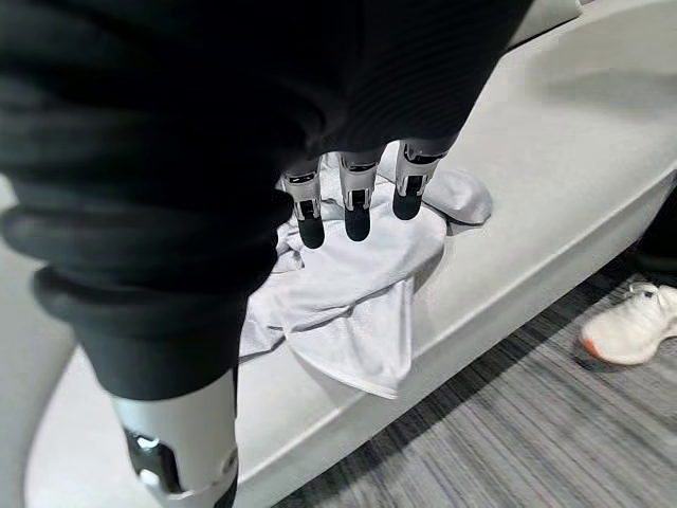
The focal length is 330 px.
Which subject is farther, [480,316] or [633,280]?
[633,280]

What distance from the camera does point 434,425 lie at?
24.23 inches

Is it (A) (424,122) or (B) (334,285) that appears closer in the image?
(A) (424,122)

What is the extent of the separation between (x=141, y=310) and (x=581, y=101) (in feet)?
2.119

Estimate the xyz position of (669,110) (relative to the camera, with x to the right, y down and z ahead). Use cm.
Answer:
(45.7, -21.1, 43.0)

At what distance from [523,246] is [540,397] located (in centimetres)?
35.8

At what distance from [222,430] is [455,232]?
1.236ft

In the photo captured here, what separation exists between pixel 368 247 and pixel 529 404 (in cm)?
46.3

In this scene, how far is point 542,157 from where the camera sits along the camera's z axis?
432mm

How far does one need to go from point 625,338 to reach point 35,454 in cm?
90.5

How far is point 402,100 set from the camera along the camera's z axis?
2.90 inches

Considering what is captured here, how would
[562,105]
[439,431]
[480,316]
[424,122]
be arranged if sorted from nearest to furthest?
[424,122]
[480,316]
[562,105]
[439,431]

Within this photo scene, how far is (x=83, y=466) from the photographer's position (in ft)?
1.256

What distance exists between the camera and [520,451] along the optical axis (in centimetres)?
55.2

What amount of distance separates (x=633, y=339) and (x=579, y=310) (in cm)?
11.3

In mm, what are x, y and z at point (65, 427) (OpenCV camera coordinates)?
(-314, 191, 405)

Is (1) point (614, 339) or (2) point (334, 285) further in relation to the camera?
(1) point (614, 339)

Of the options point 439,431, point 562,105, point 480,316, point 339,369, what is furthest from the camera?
point 439,431

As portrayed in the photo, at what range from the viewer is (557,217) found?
39.5 cm

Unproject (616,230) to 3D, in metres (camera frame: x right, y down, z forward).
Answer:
(0.372, -0.051, 0.423)

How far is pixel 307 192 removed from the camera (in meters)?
0.164

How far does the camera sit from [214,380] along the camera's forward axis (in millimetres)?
63

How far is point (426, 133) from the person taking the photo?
89 millimetres
